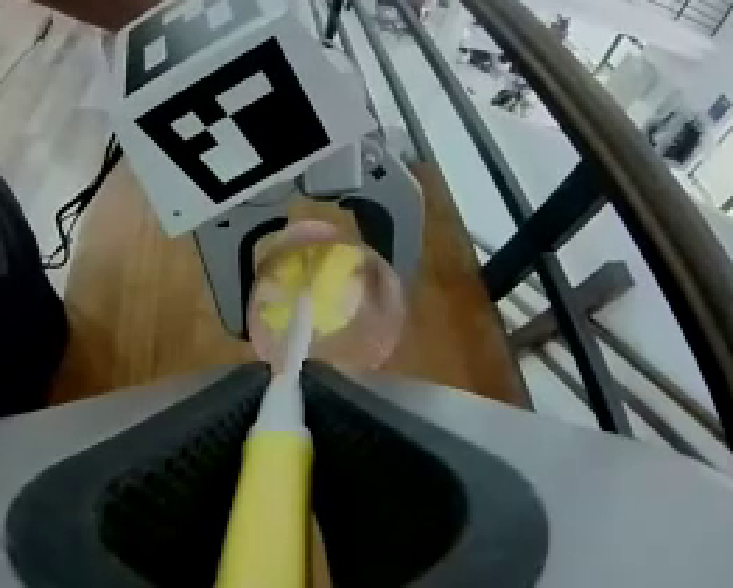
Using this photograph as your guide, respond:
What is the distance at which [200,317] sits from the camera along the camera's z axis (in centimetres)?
53.3

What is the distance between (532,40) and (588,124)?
193 millimetres

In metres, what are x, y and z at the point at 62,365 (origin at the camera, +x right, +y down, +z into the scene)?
(-0.354, 0.108, 0.441)

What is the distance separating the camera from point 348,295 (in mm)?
211

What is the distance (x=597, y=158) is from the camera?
0.534 m

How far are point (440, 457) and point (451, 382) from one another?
554mm

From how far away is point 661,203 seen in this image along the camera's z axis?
0.472 m

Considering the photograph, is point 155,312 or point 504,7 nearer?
point 155,312

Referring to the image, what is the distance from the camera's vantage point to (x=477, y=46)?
5.140m

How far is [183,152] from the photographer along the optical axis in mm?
130

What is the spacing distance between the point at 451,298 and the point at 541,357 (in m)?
2.245

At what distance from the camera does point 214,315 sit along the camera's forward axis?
21.32 inches

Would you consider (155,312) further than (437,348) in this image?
No

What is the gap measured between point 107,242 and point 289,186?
0.473 meters

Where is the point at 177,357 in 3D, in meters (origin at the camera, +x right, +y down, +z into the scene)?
(-0.228, 0.087, 0.502)

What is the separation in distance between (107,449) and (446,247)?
2.240ft

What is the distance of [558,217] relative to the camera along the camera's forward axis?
0.639 meters

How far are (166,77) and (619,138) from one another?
23.11 inches

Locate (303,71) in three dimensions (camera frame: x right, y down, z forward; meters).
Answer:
(-0.018, -0.069, 0.118)

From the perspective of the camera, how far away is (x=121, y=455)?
0.070 meters
